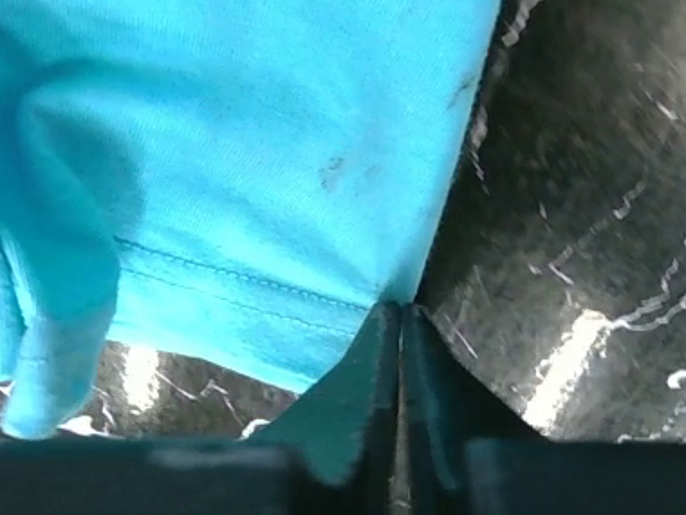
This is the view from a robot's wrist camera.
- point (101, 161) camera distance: 12.8cm
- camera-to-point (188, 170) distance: 12.9cm
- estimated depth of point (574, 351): 15.3cm
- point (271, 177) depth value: 12.8cm
